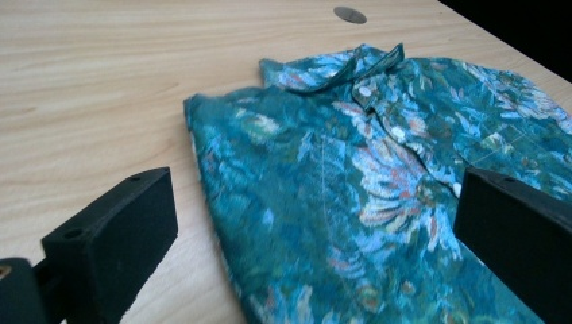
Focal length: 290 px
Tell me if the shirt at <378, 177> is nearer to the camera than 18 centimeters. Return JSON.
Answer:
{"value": false}
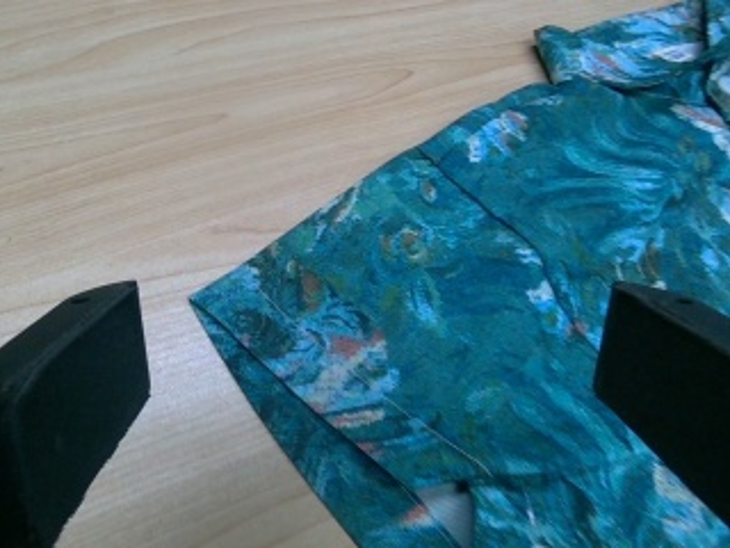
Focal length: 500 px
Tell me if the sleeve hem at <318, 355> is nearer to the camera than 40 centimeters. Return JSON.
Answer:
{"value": true}
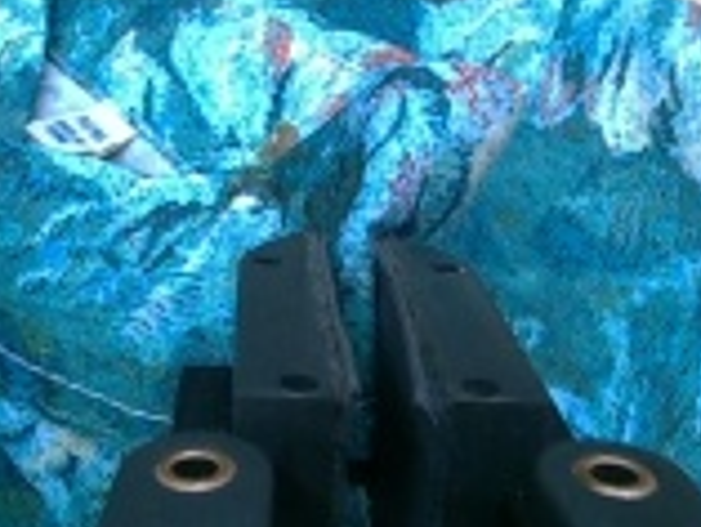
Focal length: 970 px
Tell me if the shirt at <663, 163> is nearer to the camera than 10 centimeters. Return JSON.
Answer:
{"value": false}
